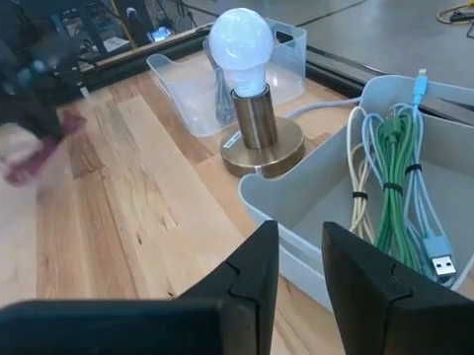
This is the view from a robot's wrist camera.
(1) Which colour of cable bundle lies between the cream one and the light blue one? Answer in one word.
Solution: Green
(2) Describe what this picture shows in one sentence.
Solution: A gripper's dark fingers are over a wooden tabletop that holds a lamp with a round bulb, an open bin of bundled cables and a clear container.
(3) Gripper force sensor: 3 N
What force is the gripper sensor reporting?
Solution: 3 N
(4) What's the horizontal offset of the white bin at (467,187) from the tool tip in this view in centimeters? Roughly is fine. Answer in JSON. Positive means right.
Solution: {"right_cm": 16}
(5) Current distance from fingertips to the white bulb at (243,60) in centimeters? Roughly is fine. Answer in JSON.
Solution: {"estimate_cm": 21}
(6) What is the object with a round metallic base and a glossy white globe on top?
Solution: A lamp
